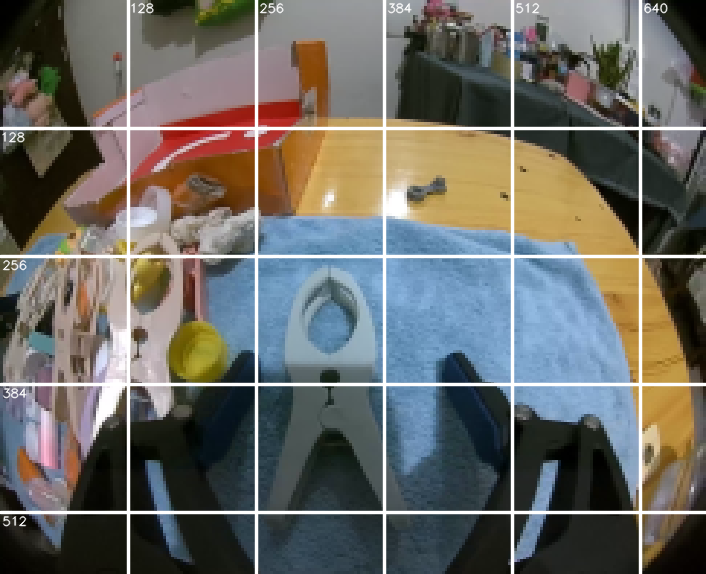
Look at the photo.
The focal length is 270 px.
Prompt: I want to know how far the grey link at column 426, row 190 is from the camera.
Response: 191 millimetres

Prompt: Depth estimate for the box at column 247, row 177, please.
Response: 147 millimetres

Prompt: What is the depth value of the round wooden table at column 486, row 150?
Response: 252 millimetres

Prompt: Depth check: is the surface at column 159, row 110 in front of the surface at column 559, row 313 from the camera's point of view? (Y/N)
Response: N

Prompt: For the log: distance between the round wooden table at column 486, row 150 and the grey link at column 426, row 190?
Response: 138 millimetres

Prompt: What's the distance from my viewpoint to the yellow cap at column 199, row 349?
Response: 116 millimetres

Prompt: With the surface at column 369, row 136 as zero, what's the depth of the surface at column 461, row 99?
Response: 140 millimetres

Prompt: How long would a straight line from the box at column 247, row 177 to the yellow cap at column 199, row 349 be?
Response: 101 millimetres

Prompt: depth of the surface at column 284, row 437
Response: 96 millimetres

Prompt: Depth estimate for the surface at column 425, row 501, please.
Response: 78 millimetres

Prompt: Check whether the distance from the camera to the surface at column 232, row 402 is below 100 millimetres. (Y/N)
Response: Y

